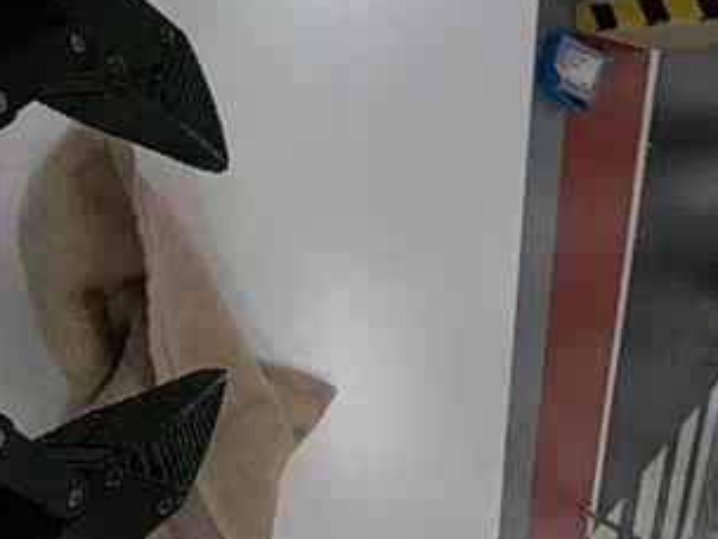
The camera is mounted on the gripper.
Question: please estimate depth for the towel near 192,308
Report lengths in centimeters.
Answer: 30.9 centimeters.

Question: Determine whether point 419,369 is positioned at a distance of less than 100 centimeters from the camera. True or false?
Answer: True.

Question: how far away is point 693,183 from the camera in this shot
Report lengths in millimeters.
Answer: 3359 millimeters.

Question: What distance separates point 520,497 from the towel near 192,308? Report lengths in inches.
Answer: 103.5 inches.

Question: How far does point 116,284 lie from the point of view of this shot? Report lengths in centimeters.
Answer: 29.8 centimeters.

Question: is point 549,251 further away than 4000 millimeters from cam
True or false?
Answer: False.

